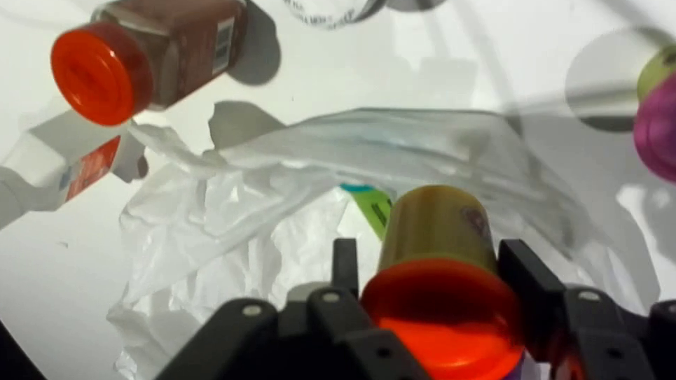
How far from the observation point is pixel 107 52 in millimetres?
217

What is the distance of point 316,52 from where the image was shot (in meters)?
0.303

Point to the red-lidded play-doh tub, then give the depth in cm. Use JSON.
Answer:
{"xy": [443, 316], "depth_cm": 14.0}

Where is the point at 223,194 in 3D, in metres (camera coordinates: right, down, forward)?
(-0.061, 0.003, 0.273)

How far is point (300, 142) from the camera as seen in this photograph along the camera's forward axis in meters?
0.271

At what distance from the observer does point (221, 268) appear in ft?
1.224

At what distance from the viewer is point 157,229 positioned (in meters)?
0.304

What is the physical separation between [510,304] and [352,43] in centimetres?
19.6

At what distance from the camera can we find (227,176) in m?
0.271

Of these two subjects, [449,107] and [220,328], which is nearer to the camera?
[220,328]

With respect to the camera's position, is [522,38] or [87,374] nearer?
[522,38]

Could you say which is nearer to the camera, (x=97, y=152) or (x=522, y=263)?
(x=522, y=263)

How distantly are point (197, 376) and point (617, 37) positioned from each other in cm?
24.6

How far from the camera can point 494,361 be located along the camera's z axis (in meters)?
0.142

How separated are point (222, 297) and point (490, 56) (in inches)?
10.10

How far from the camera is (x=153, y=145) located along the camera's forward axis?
0.267 metres

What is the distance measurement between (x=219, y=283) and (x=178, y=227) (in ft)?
0.341

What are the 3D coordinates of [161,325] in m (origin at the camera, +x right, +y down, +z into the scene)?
(-0.134, 0.103, 0.388)
